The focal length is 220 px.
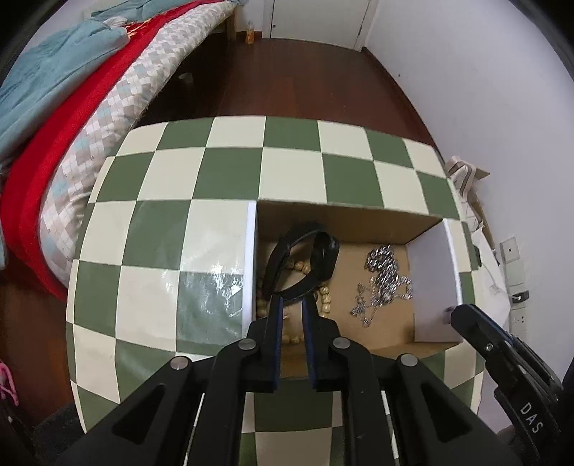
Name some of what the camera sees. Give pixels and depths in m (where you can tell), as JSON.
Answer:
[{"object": "checkered table", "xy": [150, 222], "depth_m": 0.209}, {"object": "black band", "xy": [304, 258]}, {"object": "silver chain", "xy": [385, 276]}, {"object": "open cardboard box", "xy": [344, 215], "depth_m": 0.173}]

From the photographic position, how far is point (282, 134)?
0.891ft

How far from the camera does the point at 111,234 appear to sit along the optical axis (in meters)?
0.197

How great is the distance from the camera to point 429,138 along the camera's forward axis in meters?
0.931

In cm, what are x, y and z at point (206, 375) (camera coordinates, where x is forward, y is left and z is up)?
(6.7, 3.1, -5.0)

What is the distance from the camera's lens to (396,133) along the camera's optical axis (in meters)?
0.985

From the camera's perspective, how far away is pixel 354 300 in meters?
0.207

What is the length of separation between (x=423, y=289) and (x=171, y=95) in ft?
4.522

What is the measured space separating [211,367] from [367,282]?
18.2 centimetres

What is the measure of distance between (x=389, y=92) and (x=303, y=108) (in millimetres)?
781

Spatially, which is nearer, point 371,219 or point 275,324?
point 275,324

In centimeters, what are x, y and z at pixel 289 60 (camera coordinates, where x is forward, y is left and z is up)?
(115.1, -0.3, 128.6)

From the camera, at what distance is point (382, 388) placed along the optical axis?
6.7 centimetres

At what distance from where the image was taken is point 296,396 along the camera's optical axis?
0.559 ft

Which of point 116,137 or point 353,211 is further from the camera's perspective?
point 116,137

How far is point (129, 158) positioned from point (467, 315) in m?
0.404

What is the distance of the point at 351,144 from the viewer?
0.282 meters

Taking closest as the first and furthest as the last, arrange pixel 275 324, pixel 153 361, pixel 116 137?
pixel 275 324
pixel 153 361
pixel 116 137
